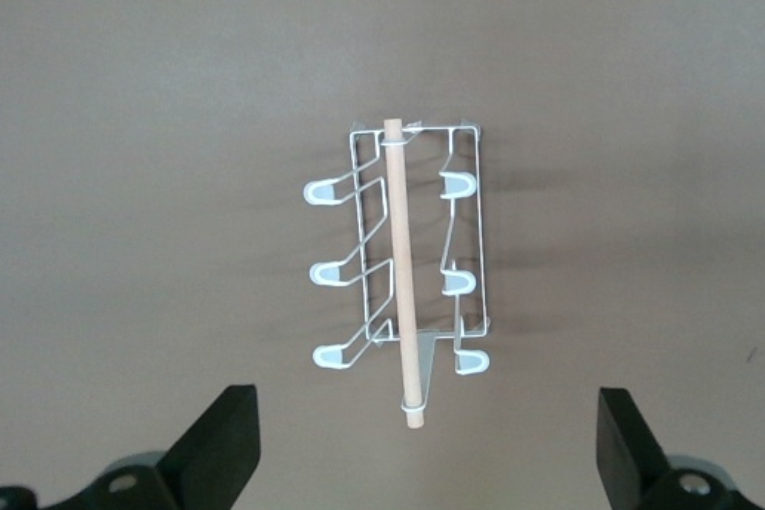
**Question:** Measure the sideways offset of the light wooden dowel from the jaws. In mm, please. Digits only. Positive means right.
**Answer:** -43

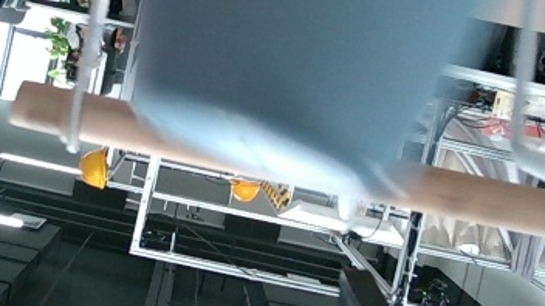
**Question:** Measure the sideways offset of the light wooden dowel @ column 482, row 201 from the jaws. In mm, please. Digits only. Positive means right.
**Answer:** 88

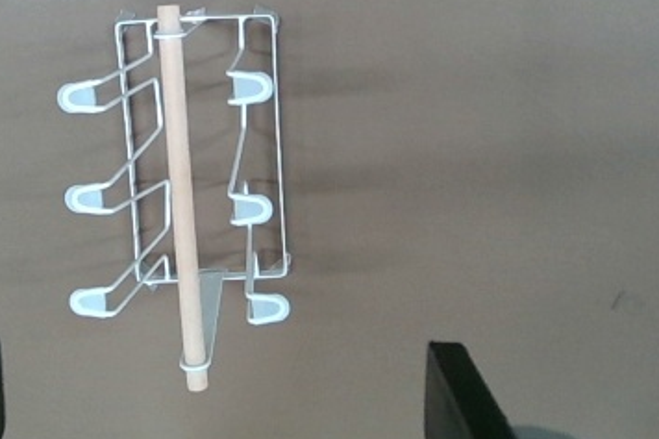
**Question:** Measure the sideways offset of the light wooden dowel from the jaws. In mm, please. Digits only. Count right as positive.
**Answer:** -44

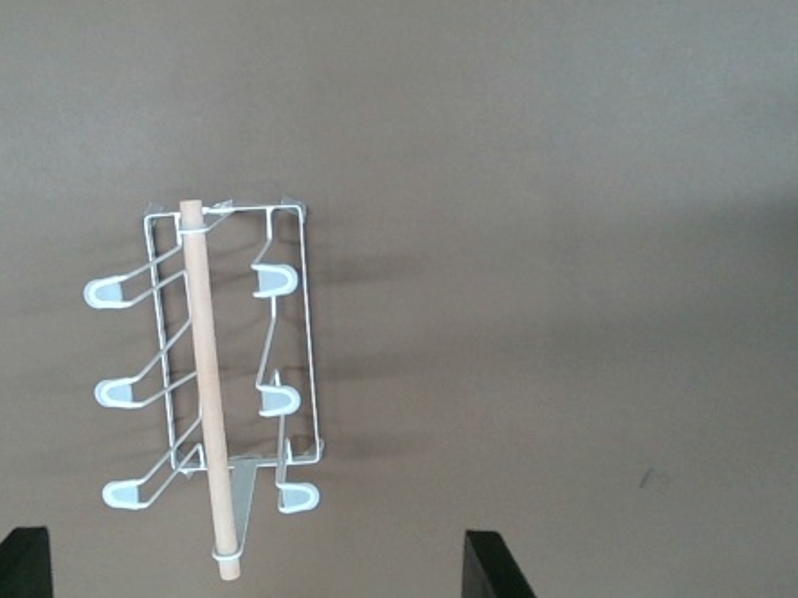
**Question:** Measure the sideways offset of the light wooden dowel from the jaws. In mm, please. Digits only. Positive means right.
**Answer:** -56

